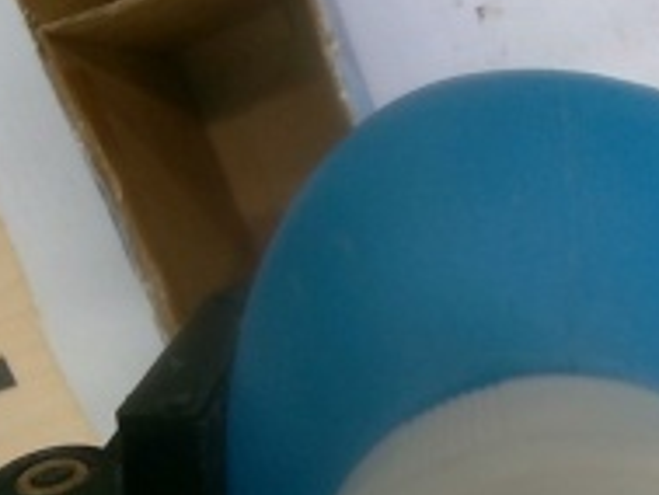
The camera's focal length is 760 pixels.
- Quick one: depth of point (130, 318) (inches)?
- ~19.1 in
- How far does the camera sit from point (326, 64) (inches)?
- ~17.2 in
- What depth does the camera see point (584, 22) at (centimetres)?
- ~42.0 cm
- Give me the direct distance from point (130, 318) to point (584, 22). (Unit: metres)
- ~0.325 m
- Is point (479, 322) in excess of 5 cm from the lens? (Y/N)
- Y
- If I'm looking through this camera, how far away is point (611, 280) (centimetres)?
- ~6.9 cm
